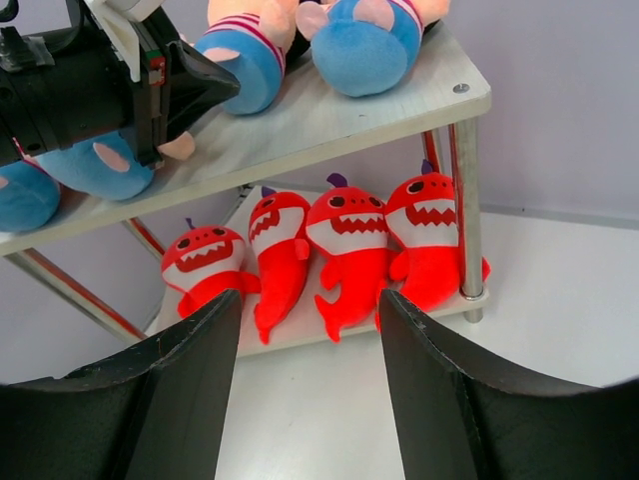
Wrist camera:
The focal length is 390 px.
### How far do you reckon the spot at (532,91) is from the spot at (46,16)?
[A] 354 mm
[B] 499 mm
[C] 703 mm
[C] 703 mm

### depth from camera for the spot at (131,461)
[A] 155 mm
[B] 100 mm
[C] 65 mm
[C] 65 mm

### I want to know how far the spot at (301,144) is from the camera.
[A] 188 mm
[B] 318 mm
[B] 318 mm

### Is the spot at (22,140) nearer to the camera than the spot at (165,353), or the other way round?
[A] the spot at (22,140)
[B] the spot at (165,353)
[B] the spot at (165,353)

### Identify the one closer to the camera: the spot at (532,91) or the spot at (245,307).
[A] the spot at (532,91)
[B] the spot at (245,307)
[A] the spot at (532,91)

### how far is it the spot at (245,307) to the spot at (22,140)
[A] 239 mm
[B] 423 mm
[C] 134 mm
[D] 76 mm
[B] 423 mm

